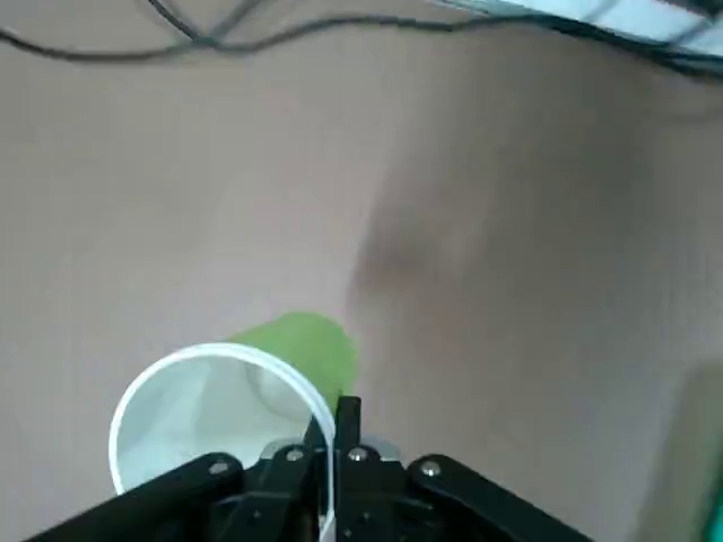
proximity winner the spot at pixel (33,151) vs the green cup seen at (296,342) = The green cup seen at (296,342)
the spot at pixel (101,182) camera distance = 342 millimeters
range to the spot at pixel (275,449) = 112 millimeters
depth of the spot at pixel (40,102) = 343 millimeters
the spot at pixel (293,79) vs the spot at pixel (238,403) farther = The spot at pixel (293,79)
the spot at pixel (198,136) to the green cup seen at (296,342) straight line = 243 millimeters
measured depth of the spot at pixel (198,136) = 335 millimeters
